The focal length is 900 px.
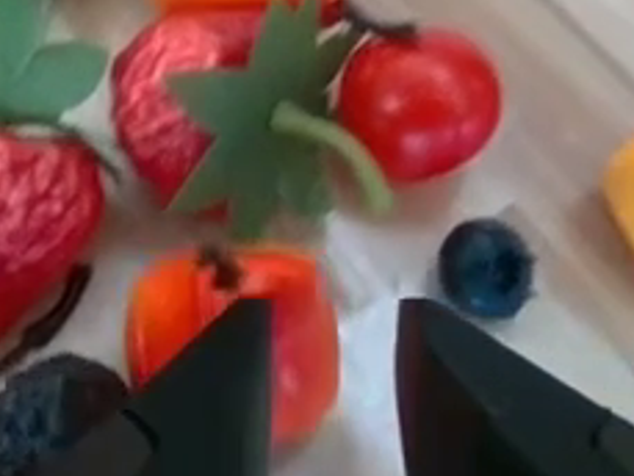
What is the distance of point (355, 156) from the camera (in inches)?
5.09

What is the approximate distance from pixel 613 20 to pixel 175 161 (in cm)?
9.3

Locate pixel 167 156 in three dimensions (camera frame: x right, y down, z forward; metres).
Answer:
(-0.021, -0.012, 0.127)

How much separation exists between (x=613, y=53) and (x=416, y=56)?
50mm

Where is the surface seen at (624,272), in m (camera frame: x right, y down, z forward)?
(0.050, 0.005, 0.152)

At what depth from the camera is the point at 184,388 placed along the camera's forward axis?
0.263ft

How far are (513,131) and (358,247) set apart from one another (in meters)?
0.036

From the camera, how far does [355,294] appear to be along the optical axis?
14.6 centimetres

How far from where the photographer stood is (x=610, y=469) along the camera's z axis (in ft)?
0.224

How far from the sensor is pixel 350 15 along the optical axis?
0.470 ft

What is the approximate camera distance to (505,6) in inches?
6.72

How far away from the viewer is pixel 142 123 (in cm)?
12.7

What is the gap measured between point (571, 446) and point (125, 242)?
0.090m

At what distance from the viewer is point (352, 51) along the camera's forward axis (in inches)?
5.65

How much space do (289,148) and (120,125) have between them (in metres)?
0.025

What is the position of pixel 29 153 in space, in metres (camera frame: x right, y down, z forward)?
(-0.039, -0.012, 0.120)

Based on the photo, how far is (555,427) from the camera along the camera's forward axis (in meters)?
0.075

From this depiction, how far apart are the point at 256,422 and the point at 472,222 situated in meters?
0.068
